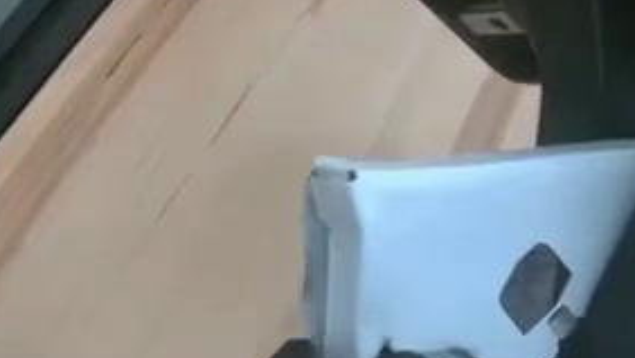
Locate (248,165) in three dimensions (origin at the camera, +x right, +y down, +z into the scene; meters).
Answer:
(-0.022, -0.004, 0.237)

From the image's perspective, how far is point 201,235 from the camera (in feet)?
0.724

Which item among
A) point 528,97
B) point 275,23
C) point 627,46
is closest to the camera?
point 627,46

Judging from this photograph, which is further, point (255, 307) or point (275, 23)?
point (275, 23)

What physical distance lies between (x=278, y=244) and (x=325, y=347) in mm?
129

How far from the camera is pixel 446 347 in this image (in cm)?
10.7

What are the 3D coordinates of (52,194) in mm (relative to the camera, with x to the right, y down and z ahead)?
(-77, 5, 209)

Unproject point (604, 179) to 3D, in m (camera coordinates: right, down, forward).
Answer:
(0.045, 0.000, 0.120)

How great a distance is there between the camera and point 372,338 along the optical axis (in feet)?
0.329

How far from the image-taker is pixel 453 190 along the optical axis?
10.7 cm

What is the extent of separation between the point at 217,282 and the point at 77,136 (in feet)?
0.199

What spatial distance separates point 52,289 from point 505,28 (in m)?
0.137

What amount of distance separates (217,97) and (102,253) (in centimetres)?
6.6

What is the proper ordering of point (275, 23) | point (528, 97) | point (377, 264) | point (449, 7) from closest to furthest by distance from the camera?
point (377, 264), point (449, 7), point (275, 23), point (528, 97)

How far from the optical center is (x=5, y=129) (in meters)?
0.213

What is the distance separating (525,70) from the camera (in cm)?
19.3

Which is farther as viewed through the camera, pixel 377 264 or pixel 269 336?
pixel 269 336

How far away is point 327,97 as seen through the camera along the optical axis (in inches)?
10.22

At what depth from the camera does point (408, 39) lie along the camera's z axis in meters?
0.284

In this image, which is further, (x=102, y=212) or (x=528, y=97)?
(x=528, y=97)

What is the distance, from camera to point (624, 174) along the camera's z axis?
0.398 ft

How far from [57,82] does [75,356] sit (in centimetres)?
8.5

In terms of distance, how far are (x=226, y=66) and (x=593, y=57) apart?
0.130 m
